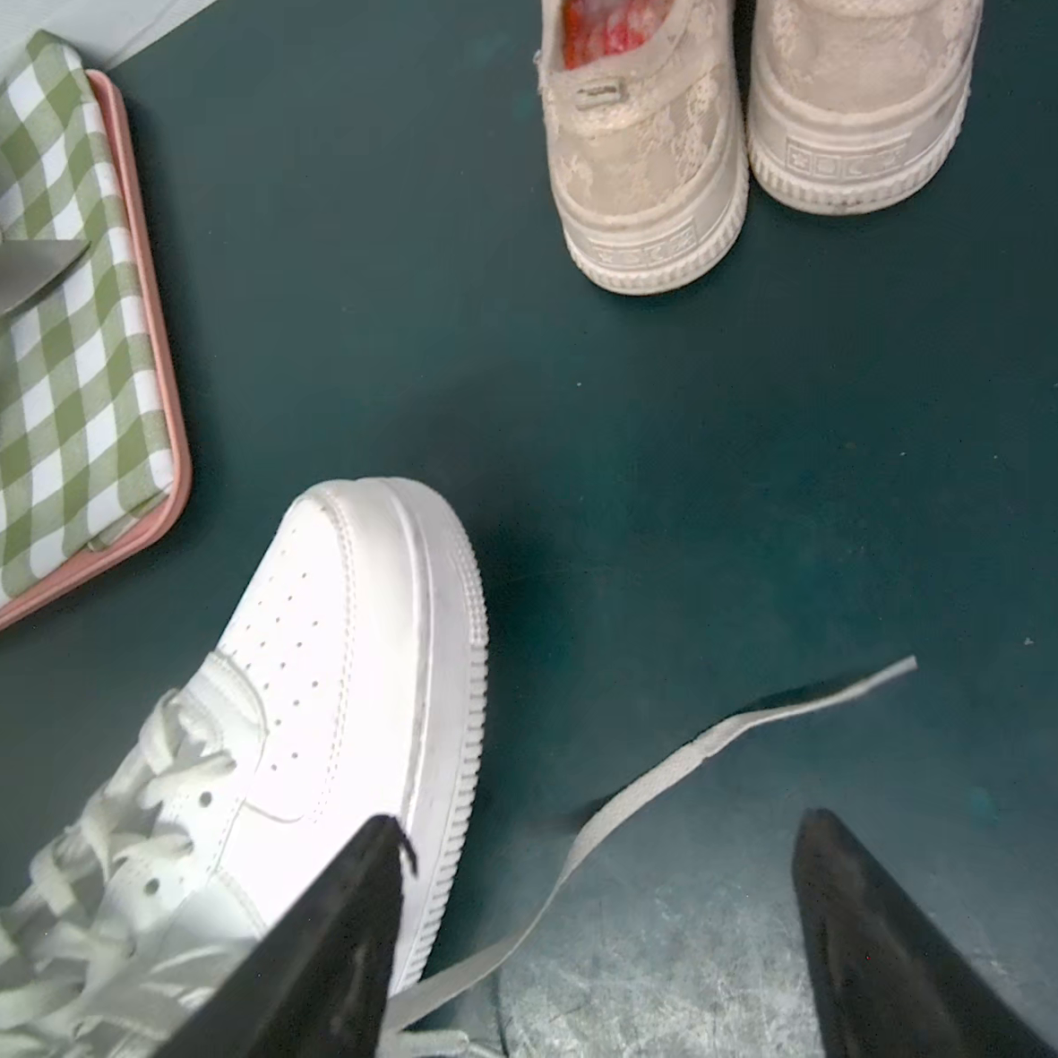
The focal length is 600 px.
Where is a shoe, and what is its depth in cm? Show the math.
Location: (865, 52)
Edge pixels: (750, 98), (967, 98)
Apparent span = 967 - 750 = 217 px
Real span ~ 7.5 cm
Depth = focal length * real span / apparent span = 600 * 7.5 / 217 = 20.7 cm
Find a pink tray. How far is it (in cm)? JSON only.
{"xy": [89, 563], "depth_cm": 32.3}
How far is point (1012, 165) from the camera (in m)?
0.229
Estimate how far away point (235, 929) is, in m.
0.178
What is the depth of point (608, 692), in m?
0.244
